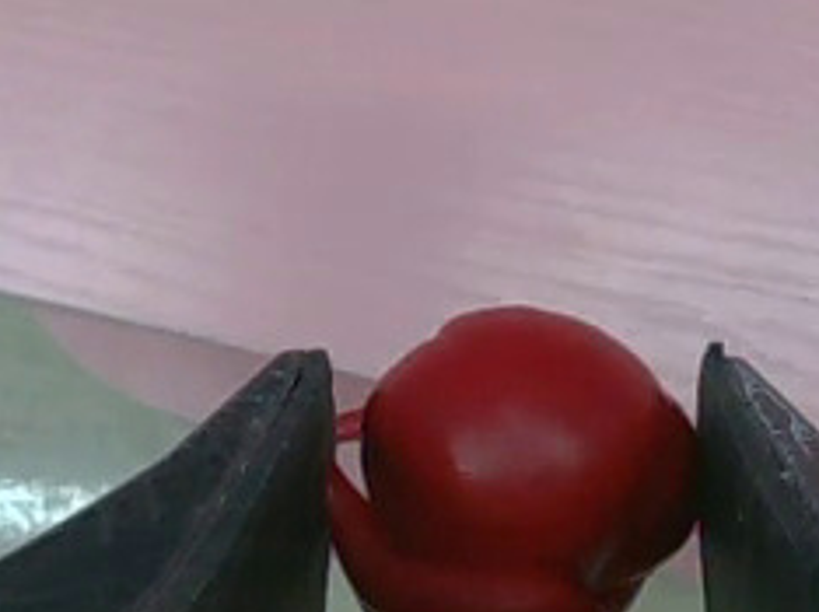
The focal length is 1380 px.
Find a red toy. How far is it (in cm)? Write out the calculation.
Pixel: (526, 456)
Edges: (386, 375), (621, 610)
Size in the image = √((621 − 386)² + (610 − 375)²) = 332 px
Physical size ≈ 3.3 cm
Depth = focal length × physical size / size in the image = 1380 × 3.3 / 332 = 13.7 cm
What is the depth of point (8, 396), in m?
0.565
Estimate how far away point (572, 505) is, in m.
0.128
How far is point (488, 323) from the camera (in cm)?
14.1
